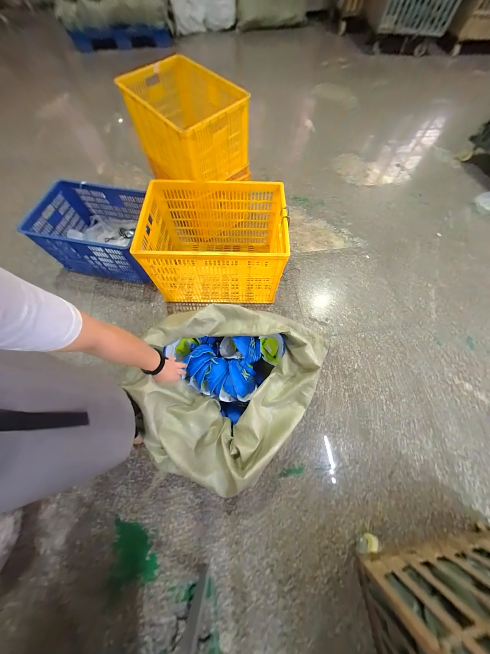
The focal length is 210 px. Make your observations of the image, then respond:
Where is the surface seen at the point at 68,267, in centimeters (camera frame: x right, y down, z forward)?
(-109.8, -37.0, 128.5)

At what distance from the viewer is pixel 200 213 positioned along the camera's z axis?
1.222 meters

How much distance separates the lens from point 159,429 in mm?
824

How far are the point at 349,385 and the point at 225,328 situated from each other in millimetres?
711

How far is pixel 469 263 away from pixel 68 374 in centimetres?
224.0

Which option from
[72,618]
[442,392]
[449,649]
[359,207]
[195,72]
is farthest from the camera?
[359,207]

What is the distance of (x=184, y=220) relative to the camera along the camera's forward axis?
1265mm

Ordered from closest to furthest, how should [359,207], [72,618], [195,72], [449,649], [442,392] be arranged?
[449,649], [72,618], [442,392], [195,72], [359,207]

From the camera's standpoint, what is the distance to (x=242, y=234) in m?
1.353

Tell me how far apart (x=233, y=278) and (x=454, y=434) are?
130.7 cm

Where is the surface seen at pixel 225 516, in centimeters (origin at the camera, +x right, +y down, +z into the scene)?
(-8.0, 78.3, 85.5)

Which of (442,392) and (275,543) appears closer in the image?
(275,543)

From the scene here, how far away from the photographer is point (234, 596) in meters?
0.770

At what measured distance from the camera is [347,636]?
29.50 inches

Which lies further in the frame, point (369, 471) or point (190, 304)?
point (190, 304)

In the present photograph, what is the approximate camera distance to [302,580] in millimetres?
789

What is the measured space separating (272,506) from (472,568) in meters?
0.617

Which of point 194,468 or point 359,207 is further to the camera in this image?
point 359,207

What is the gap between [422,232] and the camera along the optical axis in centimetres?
146.8

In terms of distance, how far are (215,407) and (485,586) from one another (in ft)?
3.007

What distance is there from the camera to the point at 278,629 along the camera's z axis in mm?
743

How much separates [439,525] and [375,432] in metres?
0.407

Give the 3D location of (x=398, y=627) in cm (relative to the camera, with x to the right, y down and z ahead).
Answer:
(41.7, 81.8, 56.2)
